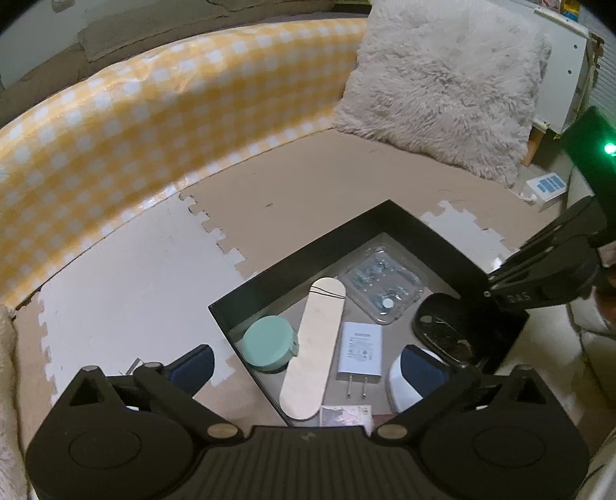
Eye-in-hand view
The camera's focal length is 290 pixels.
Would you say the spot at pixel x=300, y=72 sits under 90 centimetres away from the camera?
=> yes
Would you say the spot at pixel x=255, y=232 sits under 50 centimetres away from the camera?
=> yes
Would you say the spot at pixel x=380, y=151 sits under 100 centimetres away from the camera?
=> yes
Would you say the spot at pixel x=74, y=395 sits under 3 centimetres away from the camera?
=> no
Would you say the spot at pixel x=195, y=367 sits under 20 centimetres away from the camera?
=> yes
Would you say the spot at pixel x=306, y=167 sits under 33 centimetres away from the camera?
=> no
